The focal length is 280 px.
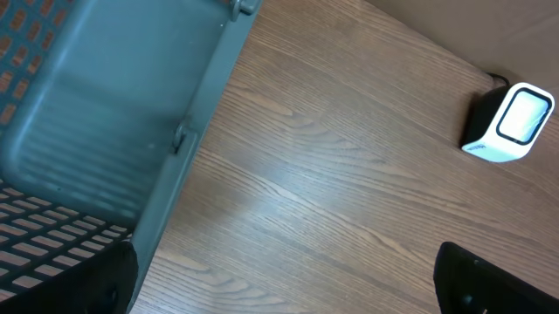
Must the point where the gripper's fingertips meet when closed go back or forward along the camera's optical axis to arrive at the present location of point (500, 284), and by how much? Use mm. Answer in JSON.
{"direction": "back", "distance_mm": 30}

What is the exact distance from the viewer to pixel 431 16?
19.66 inches

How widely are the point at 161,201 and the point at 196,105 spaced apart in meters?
0.067

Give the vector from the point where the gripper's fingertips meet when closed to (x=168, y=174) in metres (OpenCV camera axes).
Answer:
(-0.071, -0.024, 0.083)

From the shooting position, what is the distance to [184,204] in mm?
443

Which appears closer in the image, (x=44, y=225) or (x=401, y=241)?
(x=44, y=225)

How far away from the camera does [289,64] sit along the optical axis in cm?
48.9

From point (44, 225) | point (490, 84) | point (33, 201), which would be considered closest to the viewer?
point (44, 225)

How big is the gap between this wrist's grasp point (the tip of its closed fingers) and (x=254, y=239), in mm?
377

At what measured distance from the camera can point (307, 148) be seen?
19.00 inches

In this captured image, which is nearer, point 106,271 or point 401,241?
point 106,271

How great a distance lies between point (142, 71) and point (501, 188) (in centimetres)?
67.7

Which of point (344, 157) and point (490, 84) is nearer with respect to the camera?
point (344, 157)

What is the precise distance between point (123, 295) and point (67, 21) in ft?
1.626

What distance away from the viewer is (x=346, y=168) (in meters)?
0.491

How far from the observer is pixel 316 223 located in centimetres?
47.5

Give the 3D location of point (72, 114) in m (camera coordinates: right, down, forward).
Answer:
(-0.313, -0.065, 0.420)

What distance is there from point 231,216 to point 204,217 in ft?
0.134

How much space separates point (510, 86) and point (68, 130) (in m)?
0.700

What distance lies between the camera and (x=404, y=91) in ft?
1.713

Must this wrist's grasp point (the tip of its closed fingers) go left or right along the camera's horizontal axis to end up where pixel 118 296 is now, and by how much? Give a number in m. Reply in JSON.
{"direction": "left", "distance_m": 0.049}

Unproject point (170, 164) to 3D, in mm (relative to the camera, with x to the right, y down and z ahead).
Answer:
(-70, 4, 179)

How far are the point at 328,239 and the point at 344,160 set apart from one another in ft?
0.452

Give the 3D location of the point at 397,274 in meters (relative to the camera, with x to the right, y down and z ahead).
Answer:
(0.203, 0.203, 0.493)

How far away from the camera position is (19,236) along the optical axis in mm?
284

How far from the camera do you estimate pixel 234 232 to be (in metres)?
0.452

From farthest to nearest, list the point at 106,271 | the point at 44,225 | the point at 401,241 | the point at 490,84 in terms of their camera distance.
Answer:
the point at 490,84, the point at 401,241, the point at 44,225, the point at 106,271
